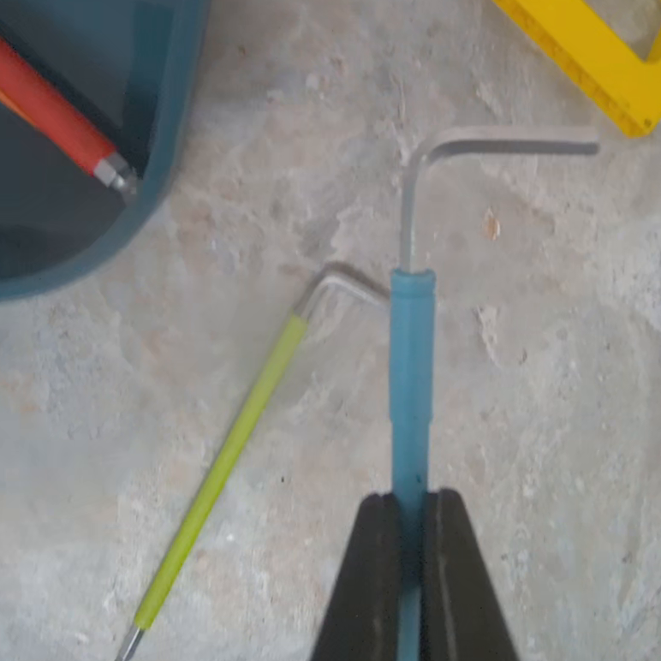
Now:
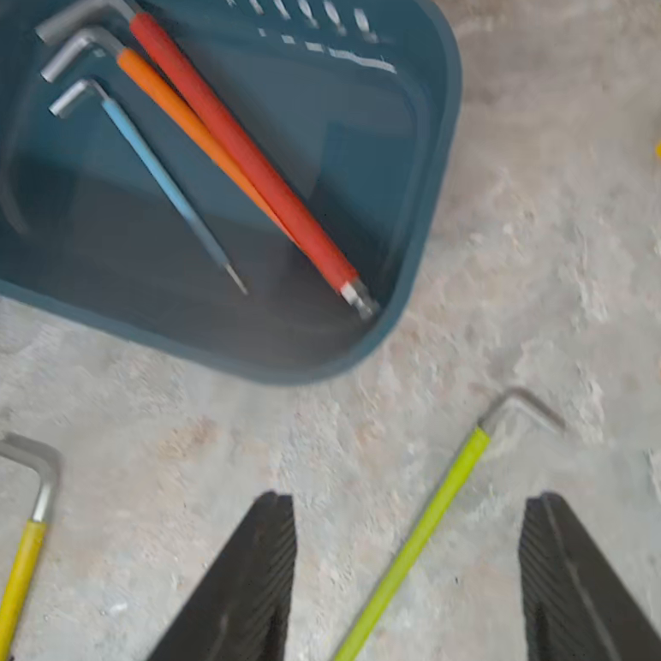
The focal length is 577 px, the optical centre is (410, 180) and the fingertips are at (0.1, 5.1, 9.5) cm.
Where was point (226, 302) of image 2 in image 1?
out of view
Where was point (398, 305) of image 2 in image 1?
[158, 177]
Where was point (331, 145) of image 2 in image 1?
out of view
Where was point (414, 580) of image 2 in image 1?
[234, 491]
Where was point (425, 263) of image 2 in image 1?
[210, 128]
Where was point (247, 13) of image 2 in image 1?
out of view
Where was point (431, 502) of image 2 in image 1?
[245, 405]
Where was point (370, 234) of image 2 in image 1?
[132, 98]
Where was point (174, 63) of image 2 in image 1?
out of view
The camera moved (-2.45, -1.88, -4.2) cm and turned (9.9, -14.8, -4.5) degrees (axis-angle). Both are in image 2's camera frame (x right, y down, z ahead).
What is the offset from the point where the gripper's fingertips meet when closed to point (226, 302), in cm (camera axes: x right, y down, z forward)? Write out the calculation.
In image 1: out of view, so can't triangulate
Estimated depth: about 28.7 cm
Right of the camera: about -9.2 cm
Down from the camera: about 5.7 cm
Offset = (right, down, depth) - fingertips = (-9.2, 5.7, 28.7) - (0.1, 5.1, 9.5) = (-9.3, 0.6, 19.2) cm
If I closed now, would that point be between the fingertips? no
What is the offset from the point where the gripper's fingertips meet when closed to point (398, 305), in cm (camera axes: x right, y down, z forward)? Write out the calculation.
In image 1: (158, 177)
Lens distortion: small
Without the rotation = (158, 177) rotated by (-9.9, 14.8, 4.5) degrees = (316, 262)
Shift in x = 316 - 398 = -82 px
Pixels from centre = 316 - 410 = -94 px
Depth = (focal length * move right - pixels from centre * move ahead) / shift = (577 * (-2.45) - (-94) * (-4.2)) / (-82) = (-1413.65 - 394.8) / (-82) = -1808.45 / (-82) = 22.1 cm
Right of the camera: about -0.5 cm
Down from the camera: about 4.4 cm
Offset = (right, down, depth) - fingertips = (-0.5, 4.4, 22.1) - (0.1, 5.1, 9.5) = (-0.6, -0.7, 12.6) cm
If I closed now, would that point be between the fingertips? no
